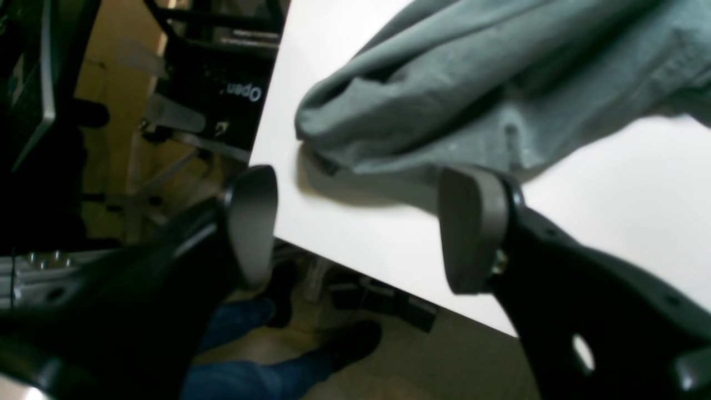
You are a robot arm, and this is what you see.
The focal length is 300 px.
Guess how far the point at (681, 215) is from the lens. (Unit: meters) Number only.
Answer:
0.182
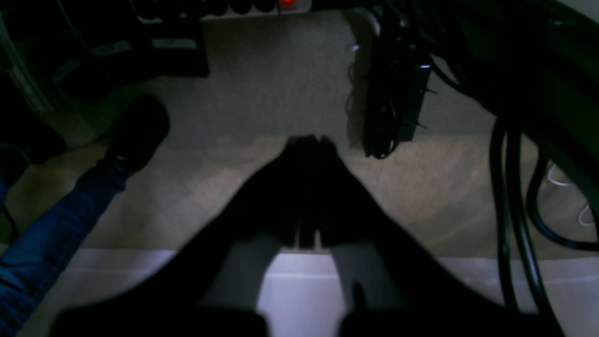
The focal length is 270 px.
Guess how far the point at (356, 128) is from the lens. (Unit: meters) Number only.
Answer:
0.696
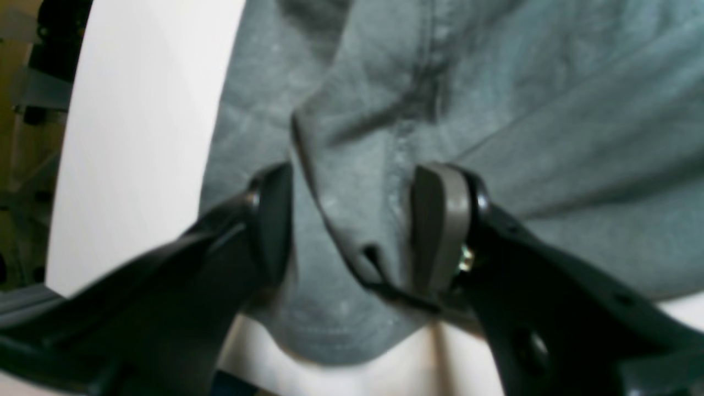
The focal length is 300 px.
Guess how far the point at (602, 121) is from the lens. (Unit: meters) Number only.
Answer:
0.101
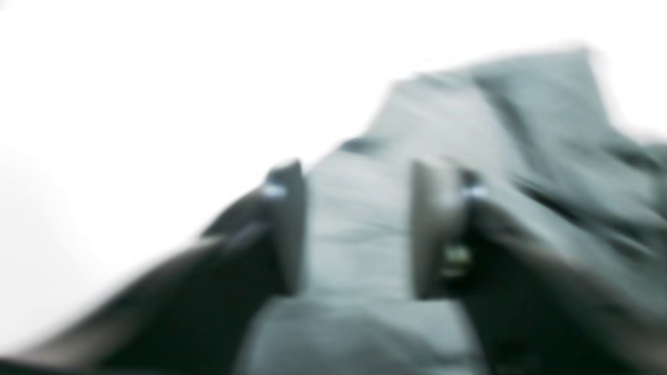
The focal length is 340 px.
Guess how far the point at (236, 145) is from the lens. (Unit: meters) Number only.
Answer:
0.244
